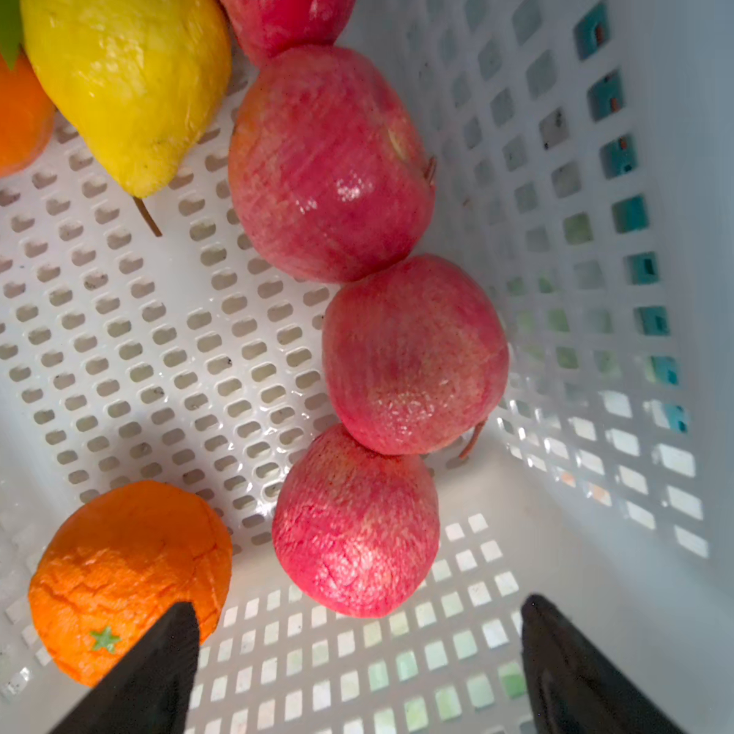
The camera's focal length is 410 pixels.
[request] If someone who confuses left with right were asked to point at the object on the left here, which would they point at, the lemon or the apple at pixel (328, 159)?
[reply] the apple
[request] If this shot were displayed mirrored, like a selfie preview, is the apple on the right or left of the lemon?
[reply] left
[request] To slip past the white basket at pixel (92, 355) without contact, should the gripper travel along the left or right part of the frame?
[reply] right
